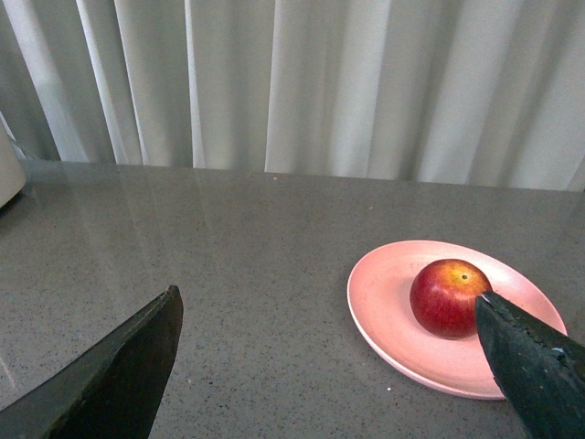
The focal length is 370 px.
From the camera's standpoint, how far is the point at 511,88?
624 millimetres

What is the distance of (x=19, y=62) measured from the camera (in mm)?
703

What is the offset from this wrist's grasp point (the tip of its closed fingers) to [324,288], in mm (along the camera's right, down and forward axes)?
(31, 58, 353)

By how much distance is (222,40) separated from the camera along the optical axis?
61.0 cm

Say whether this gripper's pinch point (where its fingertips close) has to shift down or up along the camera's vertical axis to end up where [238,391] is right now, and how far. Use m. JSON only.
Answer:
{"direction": "down", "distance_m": 0.133}

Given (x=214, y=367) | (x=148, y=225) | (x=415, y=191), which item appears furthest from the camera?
(x=415, y=191)

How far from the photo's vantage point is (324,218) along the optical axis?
0.60 metres

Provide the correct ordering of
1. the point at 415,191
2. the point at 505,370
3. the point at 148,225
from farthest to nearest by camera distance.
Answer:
1. the point at 415,191
2. the point at 148,225
3. the point at 505,370

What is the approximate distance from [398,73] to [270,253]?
37.9cm

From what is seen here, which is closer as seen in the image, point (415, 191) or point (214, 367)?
point (214, 367)

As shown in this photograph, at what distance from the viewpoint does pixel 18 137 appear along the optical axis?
2.571 ft

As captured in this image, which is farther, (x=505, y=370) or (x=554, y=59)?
(x=554, y=59)

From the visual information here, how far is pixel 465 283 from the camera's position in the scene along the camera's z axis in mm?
354

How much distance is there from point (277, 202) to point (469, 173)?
385 mm

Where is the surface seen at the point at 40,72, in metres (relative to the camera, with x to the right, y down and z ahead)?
(-0.471, -0.286, 0.678)

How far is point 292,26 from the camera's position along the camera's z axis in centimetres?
58.1

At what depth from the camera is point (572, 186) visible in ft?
2.30

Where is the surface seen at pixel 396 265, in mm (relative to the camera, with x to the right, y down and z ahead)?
(138, 54, 481)

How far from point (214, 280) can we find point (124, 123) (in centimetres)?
44.1

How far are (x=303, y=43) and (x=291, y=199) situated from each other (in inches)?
10.34

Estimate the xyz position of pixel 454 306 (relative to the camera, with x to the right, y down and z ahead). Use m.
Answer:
(0.155, 0.078, 0.346)

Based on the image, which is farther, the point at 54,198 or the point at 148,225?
the point at 54,198

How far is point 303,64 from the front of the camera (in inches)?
24.60

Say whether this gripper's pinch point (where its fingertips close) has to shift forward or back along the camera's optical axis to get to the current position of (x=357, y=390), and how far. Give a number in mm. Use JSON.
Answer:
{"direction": "forward", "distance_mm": 235}

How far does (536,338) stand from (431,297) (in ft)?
0.98

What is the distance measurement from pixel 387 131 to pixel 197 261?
419mm

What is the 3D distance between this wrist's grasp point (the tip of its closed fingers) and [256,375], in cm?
28.0
